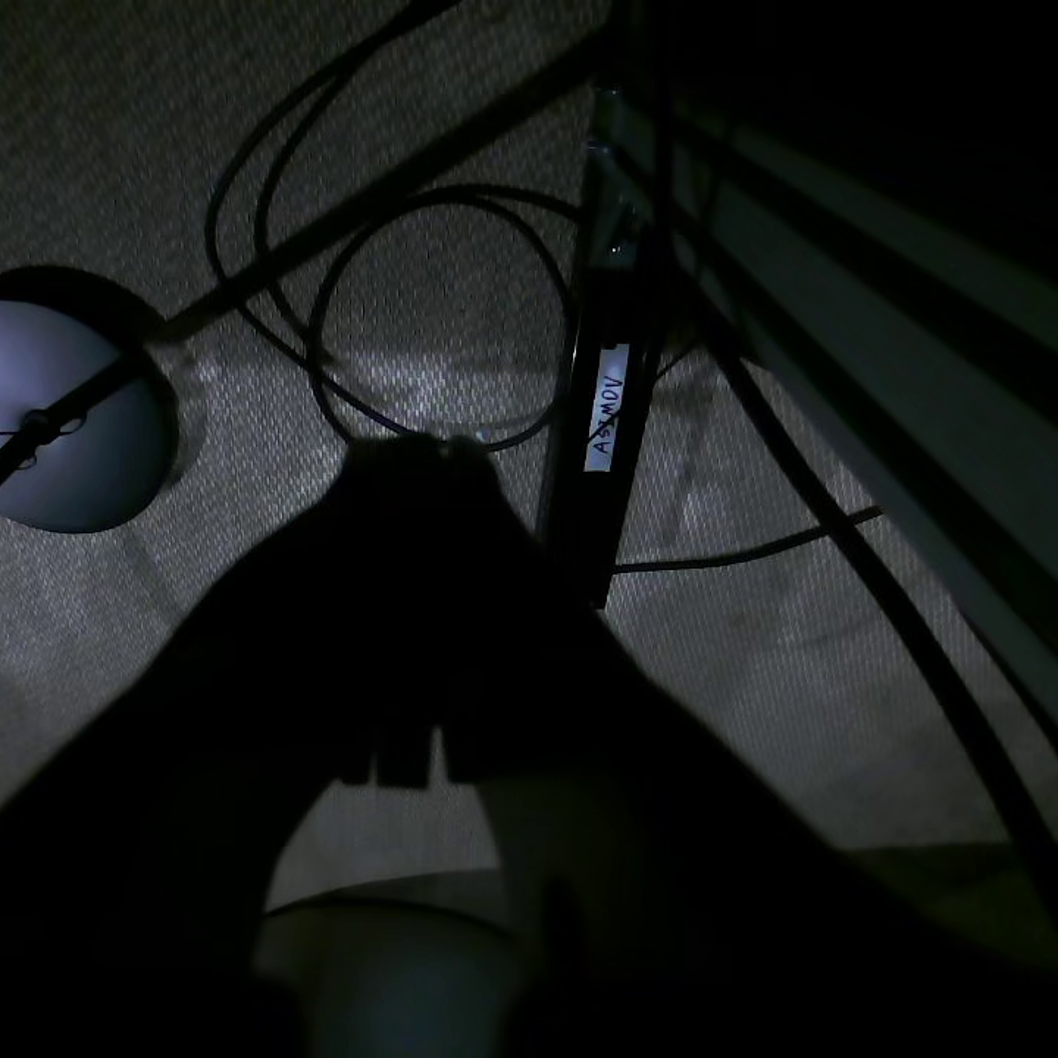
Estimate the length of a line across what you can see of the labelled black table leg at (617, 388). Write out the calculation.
True span ≈ 6.4 cm
Opposite edges: (566, 382), (652, 393)
Apparent span = sqrt((652 - 566)^2 + (393 - 382)^2) = 87 px
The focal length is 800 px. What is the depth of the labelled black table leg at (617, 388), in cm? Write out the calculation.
Distance = focal length * true span / apparent span = 800 * 6.4 / 87 = 58.9 cm
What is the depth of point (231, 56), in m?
0.572
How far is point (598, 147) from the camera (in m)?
0.527
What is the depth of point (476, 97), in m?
0.577
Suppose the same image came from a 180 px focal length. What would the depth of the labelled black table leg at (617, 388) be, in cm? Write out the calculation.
Distance = focal length * true span / apparent span = 180 * 6.4 / 87 = 13.2 cm
